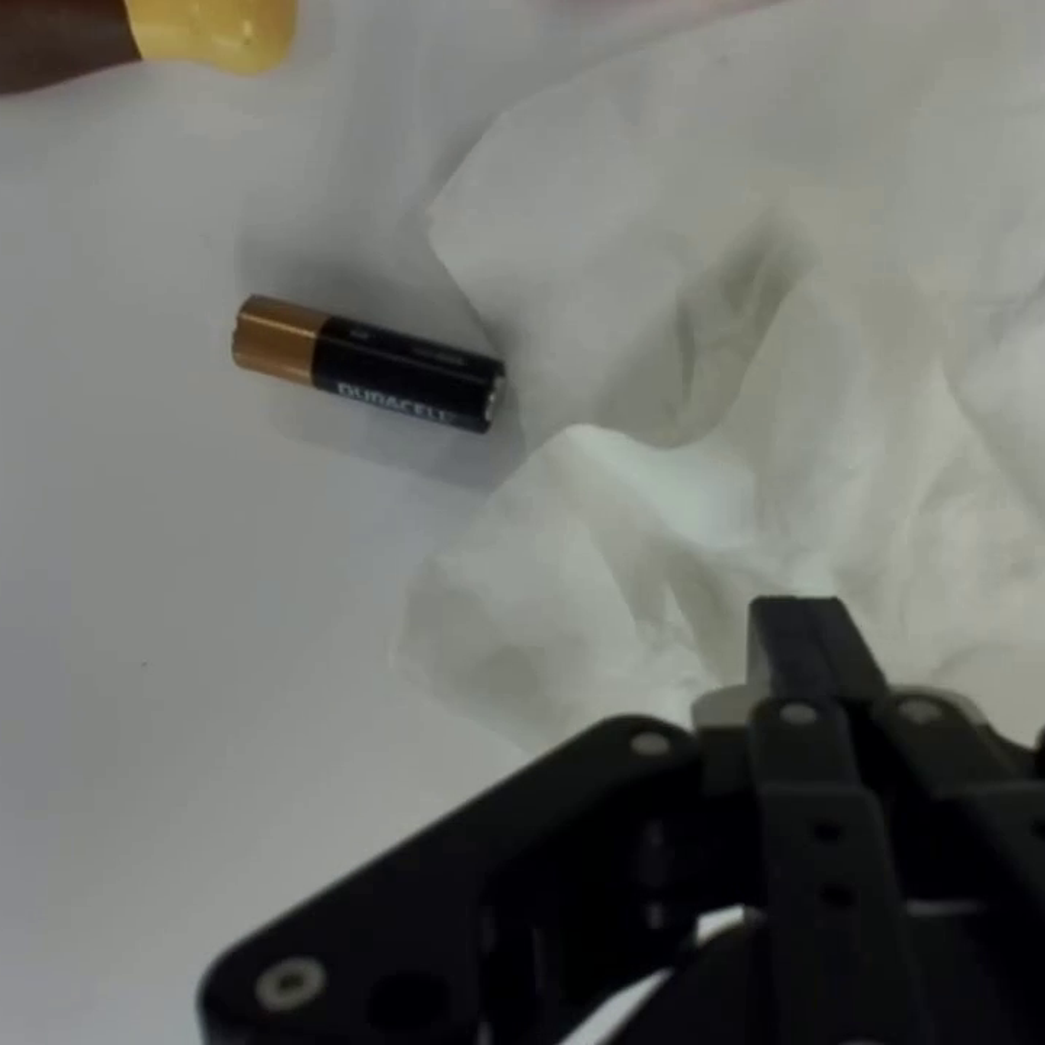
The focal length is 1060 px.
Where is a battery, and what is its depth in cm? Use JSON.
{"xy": [372, 365], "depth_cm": 18.3}
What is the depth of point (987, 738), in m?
0.124
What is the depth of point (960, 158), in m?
0.175
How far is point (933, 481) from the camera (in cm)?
18.8
